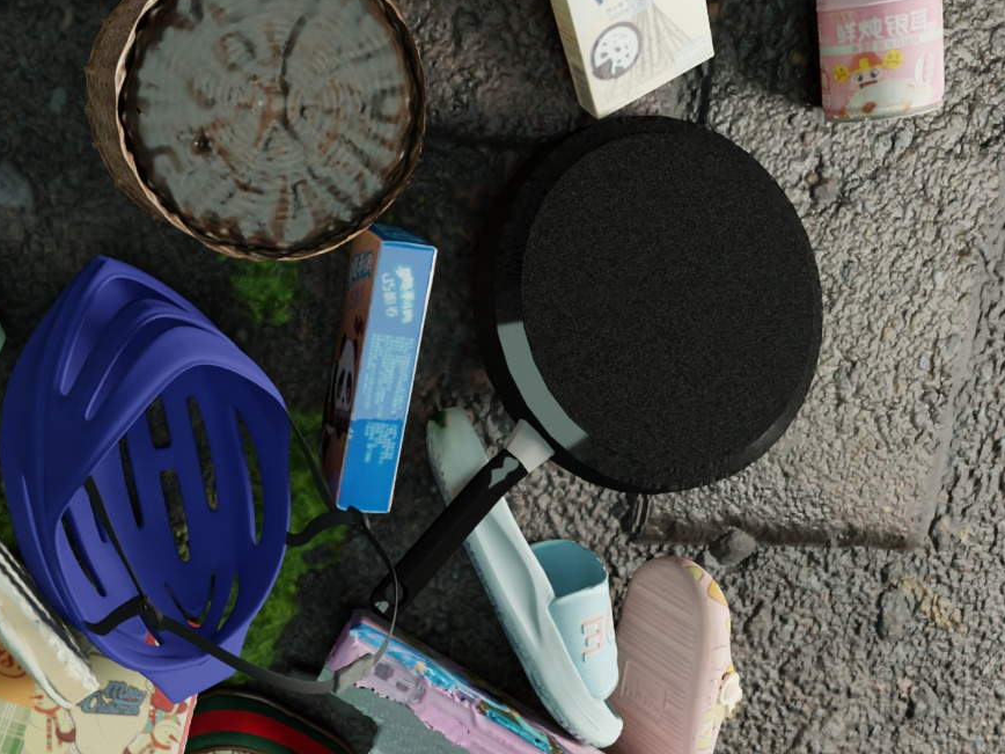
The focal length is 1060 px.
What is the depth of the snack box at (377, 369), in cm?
60.8
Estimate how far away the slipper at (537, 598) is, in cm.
65.8
